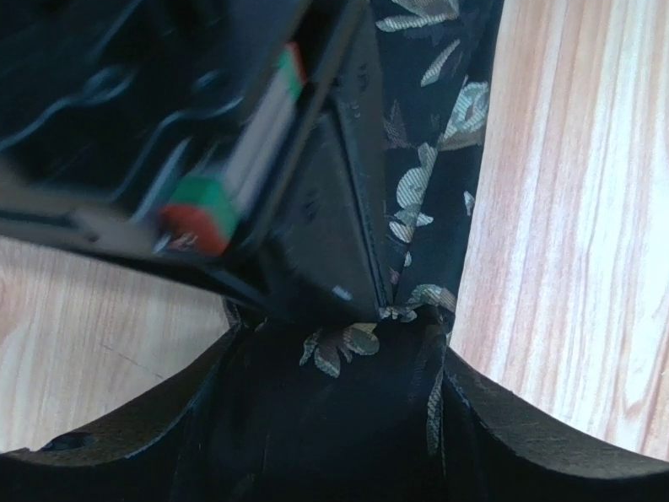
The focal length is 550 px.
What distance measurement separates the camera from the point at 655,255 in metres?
0.160

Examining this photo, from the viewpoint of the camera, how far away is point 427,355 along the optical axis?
0.391 feet

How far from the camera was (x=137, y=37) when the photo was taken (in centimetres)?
6.4

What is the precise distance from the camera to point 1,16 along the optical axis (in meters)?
0.063

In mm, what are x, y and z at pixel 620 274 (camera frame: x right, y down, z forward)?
(84, 7, 159)

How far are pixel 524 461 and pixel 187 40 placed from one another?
0.064 metres

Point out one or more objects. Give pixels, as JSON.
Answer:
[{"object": "flat tie", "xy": [427, 150]}]

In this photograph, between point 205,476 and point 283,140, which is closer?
point 283,140

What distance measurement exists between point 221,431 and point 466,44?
11.3 centimetres

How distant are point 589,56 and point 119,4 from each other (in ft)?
0.462

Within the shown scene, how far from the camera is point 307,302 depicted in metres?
0.104

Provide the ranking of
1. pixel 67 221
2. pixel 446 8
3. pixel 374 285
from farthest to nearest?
pixel 446 8 → pixel 374 285 → pixel 67 221

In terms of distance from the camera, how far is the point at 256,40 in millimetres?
65

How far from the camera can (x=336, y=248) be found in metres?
0.098

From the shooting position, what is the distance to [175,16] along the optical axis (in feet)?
0.219

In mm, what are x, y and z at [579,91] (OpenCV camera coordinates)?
(71, -46, 160)

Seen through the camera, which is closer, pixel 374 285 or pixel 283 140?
pixel 283 140
